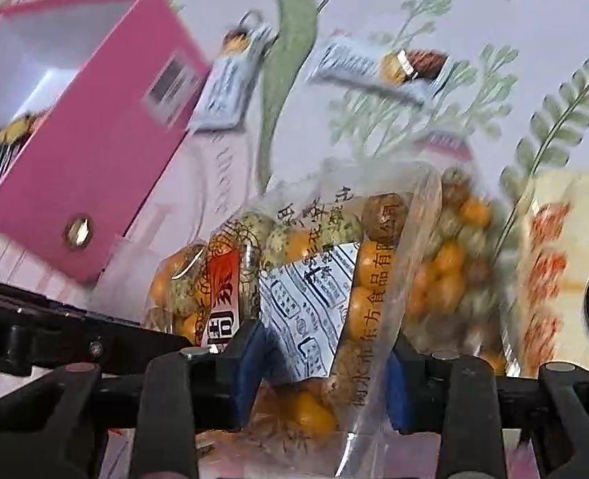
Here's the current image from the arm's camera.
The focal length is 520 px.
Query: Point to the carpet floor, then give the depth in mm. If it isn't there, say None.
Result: None
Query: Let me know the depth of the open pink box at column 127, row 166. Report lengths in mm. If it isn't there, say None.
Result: 368
